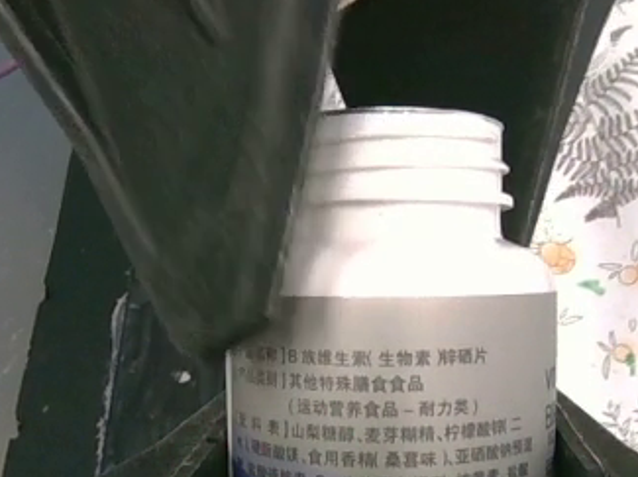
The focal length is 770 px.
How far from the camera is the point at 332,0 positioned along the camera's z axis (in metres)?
0.083

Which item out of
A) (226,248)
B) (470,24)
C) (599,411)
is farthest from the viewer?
(599,411)

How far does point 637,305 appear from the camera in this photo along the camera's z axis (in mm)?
336

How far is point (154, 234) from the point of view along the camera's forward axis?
8.9 cm

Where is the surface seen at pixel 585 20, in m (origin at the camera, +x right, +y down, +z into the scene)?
(0.048, -0.039, 0.136)

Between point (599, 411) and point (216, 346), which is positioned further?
point (599, 411)

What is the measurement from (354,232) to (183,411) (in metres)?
0.309

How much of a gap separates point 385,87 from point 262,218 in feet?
0.269

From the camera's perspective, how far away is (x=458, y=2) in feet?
0.489

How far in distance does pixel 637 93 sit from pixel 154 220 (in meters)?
0.365

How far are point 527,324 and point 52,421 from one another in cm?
35.8

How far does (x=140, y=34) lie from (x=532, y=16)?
78mm

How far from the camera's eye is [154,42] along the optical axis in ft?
0.295

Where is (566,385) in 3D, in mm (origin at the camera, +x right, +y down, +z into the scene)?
(109, 65, 328)

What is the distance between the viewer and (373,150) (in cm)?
10.2

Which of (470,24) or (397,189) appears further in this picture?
(470,24)

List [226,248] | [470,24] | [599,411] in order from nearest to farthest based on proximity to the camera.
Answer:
[226,248] < [470,24] < [599,411]

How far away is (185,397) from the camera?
0.393 metres

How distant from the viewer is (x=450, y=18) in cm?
15.0

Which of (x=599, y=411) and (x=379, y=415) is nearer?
(x=379, y=415)

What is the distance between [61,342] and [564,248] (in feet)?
0.891

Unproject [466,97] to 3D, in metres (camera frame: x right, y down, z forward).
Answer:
(0.028, -0.026, 0.146)

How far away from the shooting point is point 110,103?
0.307 feet
